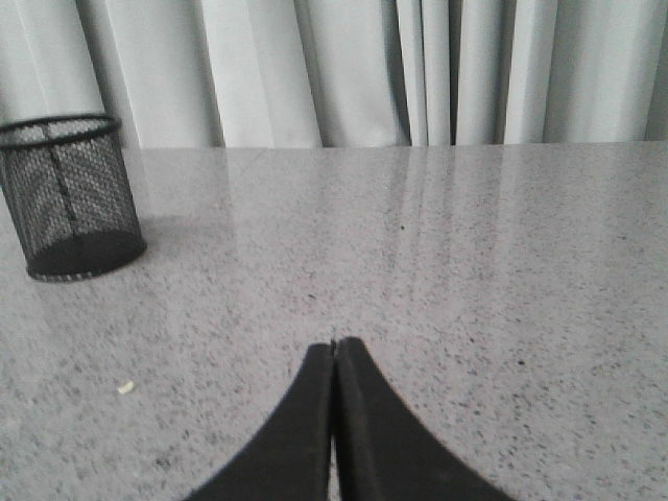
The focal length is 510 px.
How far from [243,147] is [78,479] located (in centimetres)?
50.5

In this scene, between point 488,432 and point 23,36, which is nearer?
point 488,432

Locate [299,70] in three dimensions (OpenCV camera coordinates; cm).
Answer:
(-4.8, -20.9, 63.2)

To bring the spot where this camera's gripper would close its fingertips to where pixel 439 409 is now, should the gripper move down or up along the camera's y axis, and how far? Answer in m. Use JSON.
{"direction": "down", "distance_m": 0.043}

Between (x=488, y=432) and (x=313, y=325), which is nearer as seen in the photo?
(x=488, y=432)

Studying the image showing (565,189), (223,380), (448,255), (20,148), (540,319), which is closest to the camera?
(223,380)

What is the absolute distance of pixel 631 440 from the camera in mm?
203

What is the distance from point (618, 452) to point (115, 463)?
19.8 centimetres

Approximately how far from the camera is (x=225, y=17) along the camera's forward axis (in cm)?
61.0

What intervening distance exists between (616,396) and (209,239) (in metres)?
0.295

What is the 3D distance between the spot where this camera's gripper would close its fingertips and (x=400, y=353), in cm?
14.9

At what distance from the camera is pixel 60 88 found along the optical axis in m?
0.671

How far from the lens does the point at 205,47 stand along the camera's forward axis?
66.4 centimetres

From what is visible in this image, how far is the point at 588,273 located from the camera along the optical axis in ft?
1.063

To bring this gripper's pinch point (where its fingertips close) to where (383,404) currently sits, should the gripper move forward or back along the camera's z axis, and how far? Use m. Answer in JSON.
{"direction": "back", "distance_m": 0.033}

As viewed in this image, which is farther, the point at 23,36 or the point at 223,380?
the point at 23,36

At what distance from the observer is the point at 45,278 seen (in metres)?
0.351

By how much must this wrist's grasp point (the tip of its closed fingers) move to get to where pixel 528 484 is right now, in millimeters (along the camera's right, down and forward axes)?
(69, 58, 71)

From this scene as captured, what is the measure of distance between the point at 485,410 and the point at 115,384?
0.574ft

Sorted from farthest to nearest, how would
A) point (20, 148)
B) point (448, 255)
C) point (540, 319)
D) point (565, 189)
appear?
1. point (565, 189)
2. point (448, 255)
3. point (20, 148)
4. point (540, 319)

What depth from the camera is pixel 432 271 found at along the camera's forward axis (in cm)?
33.7

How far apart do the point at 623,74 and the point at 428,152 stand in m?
0.230

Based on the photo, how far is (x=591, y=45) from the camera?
0.582 metres

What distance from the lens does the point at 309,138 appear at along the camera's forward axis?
66.8 cm

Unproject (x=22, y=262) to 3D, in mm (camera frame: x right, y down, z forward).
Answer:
(-234, 17, 383)

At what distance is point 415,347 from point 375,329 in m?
0.026

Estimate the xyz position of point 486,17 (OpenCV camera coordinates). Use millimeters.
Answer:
(167, -249, 577)
